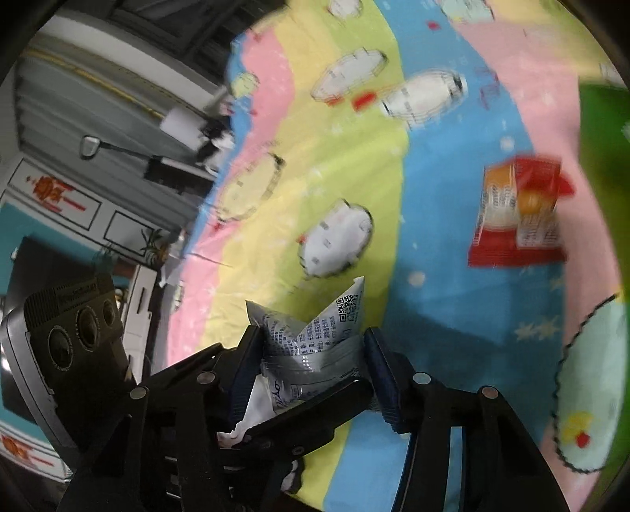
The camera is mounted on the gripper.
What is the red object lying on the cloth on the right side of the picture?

A small red and orange packet

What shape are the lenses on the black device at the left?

They are round.

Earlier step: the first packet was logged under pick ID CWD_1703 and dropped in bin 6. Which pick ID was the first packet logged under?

CWD_1703

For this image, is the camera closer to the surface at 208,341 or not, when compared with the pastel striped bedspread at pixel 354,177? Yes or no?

No.

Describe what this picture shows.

A black gripper holds a crumpled silver packet over a colourful striped cloth, with part of a room visible on the left.

